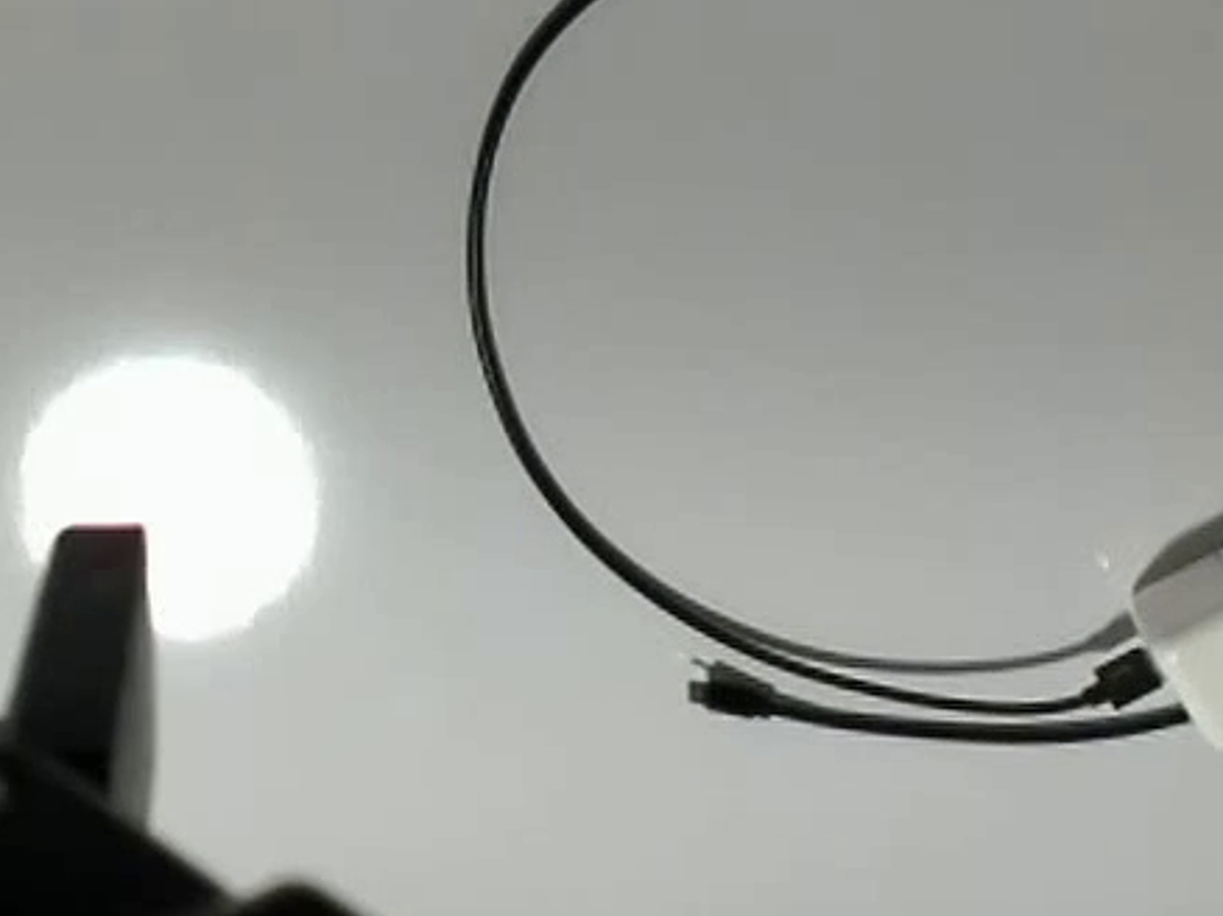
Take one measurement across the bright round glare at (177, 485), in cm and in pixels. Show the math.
Physical size ≈ 8.8 cm
Edges: (43, 407), (312, 565)
Size in pixels = √((312 − 43)² + (565 − 407)²) = 312 px
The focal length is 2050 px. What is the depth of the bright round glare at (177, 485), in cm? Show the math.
Depth = focal length × physical size ÷ size in pixels = 2050 × 8.8 ÷ 312 = 57.8 cm
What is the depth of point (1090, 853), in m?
0.615
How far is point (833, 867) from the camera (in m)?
0.621
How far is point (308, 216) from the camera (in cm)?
53.0
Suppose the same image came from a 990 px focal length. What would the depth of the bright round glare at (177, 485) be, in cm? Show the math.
Depth = focal length × physical size ÷ size in pixels = 990 × 8.8 ÷ 312 = 27.9 cm
